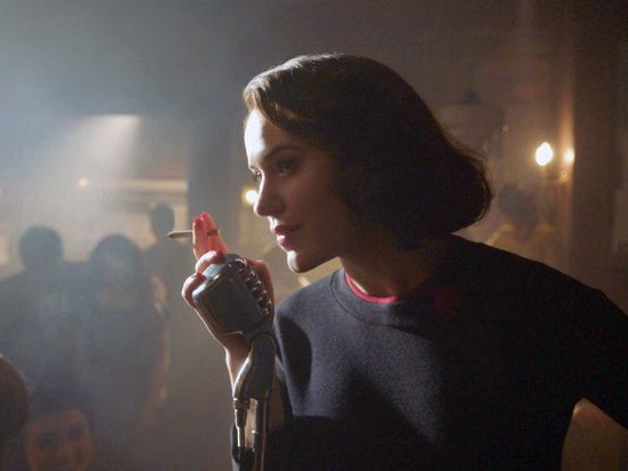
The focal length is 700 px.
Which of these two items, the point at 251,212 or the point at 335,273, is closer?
the point at 335,273

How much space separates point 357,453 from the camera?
88 centimetres

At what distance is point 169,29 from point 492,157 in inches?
41.8

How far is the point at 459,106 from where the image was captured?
2142mm

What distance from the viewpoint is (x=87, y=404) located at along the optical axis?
6.33 ft

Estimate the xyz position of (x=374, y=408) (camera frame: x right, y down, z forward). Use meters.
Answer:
(0.08, 0.22, 0.87)

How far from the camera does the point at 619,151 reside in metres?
2.01

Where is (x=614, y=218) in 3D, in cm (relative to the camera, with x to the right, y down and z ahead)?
(87, -5, 201)

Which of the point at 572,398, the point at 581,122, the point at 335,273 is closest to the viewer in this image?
the point at 572,398

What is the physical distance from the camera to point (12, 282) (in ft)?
6.96

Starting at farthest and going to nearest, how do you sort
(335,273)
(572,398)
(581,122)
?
(581,122), (335,273), (572,398)

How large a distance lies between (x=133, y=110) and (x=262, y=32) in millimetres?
474

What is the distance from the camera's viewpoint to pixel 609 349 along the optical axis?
0.80m

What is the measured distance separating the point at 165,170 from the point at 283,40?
21.8 inches

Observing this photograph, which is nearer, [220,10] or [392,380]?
[392,380]

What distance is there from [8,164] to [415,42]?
4.28 feet

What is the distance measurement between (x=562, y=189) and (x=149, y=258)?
4.13 feet

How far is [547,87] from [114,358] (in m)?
1.52

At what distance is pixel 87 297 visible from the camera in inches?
82.8

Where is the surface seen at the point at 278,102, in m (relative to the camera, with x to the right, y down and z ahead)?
(-0.04, -0.16, 0.87)

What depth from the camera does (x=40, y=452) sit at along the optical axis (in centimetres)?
159

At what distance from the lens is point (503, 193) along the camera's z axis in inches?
80.8

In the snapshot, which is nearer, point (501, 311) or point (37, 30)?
point (501, 311)
